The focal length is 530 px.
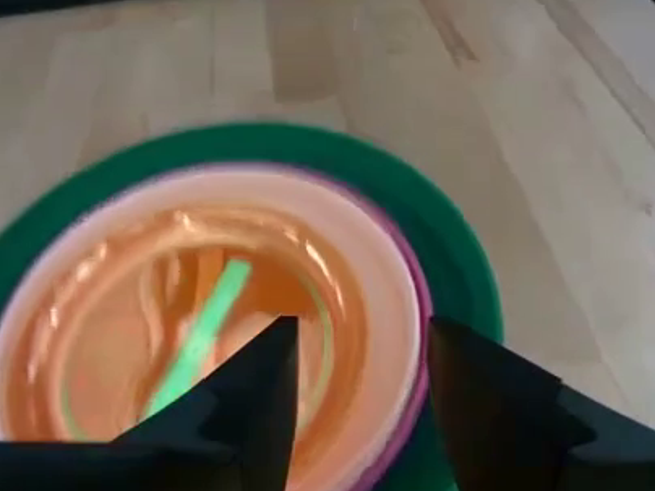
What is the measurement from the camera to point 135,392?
0.21 m

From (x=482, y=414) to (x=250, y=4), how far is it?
46.0cm

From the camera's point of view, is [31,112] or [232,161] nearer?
[232,161]

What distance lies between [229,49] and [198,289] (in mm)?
248

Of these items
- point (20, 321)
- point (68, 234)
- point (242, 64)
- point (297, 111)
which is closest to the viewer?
point (20, 321)

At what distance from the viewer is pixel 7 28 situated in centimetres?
46.2

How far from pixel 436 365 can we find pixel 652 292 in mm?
207

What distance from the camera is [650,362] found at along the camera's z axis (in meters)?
0.23

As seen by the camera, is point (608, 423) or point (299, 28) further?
point (299, 28)

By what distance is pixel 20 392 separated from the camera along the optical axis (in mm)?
204

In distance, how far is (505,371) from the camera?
0.08m

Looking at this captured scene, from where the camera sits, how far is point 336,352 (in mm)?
212

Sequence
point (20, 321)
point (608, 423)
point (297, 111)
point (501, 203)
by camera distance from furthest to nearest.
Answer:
point (297, 111) > point (501, 203) > point (20, 321) > point (608, 423)

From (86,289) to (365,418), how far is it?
5.49 inches

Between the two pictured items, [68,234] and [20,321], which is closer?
[20,321]

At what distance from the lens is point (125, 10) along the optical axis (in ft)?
1.54

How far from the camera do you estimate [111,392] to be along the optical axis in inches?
8.41

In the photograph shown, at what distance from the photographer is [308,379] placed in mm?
212

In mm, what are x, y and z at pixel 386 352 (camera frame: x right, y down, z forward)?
(22, 40, 198)

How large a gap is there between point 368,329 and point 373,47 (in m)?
0.27

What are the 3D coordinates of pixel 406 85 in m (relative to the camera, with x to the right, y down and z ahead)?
(0.055, -0.113, 0.372)

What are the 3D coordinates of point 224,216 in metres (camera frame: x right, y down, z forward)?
(-0.050, -0.014, 0.254)

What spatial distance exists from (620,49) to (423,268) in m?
0.28
